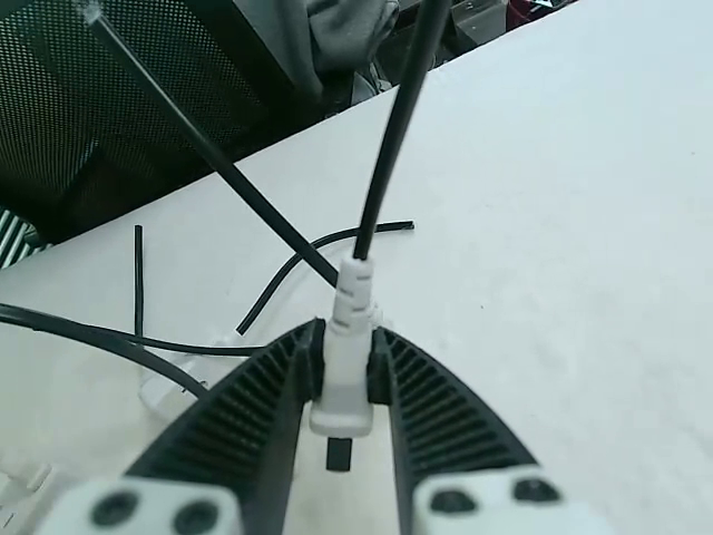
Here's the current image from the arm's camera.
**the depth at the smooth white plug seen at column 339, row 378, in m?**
0.123 m.

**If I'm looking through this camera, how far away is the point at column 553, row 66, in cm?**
It's about 31.5 cm away.

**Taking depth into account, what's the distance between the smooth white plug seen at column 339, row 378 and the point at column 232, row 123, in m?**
Just about 0.420 m.

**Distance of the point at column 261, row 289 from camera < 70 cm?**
Yes.

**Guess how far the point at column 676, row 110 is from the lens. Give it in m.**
0.257 m from the camera.

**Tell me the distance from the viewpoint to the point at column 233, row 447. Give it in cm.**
Roughly 8.8 cm from the viewpoint.

